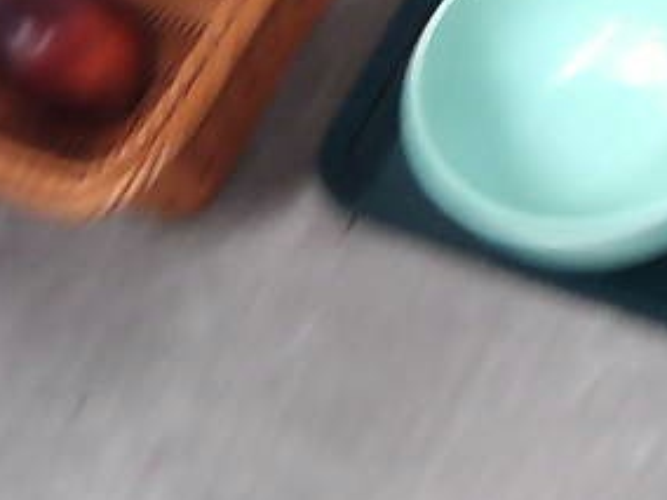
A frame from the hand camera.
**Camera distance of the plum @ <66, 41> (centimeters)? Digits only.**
43.2

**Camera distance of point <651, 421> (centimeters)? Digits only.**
32.0

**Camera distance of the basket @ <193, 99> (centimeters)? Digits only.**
38.2

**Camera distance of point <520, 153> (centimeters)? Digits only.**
36.7

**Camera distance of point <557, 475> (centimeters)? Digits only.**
32.5

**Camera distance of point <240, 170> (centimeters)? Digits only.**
44.2

